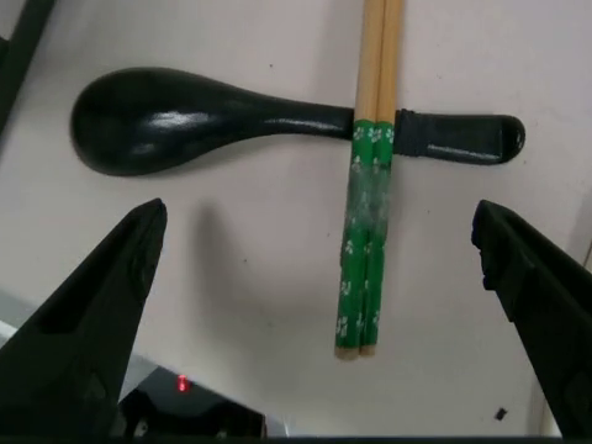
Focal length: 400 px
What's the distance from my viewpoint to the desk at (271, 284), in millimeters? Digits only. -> 147
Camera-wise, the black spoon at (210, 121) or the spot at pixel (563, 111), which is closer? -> black spoon at (210, 121)
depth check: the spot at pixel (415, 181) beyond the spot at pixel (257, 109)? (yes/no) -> Yes
